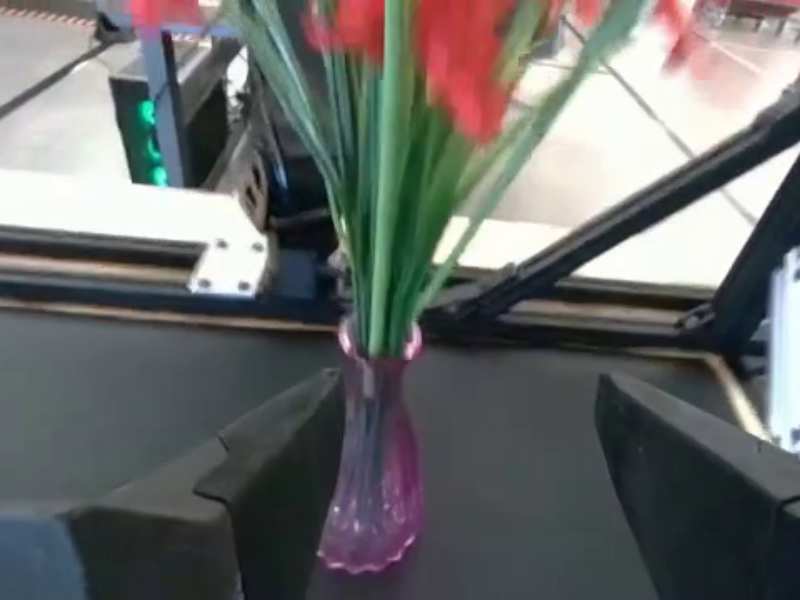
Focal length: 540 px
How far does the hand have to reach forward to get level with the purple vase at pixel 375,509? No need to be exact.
11 centimetres
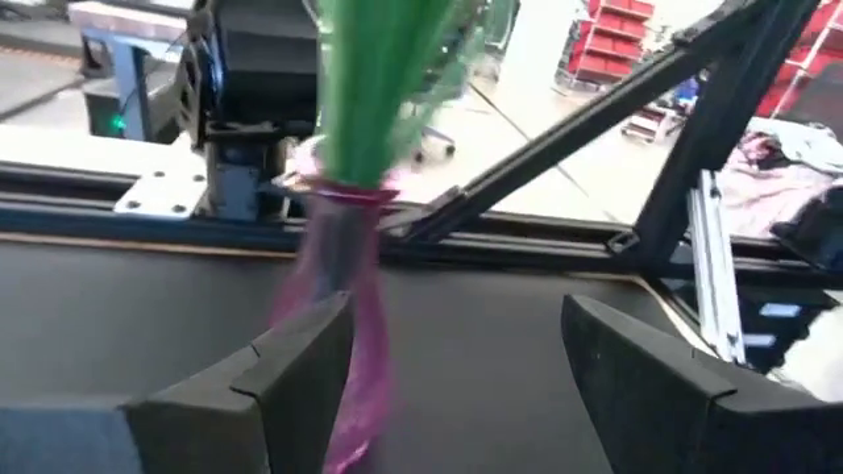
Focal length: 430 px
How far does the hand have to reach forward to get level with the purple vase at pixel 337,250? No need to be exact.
3 centimetres
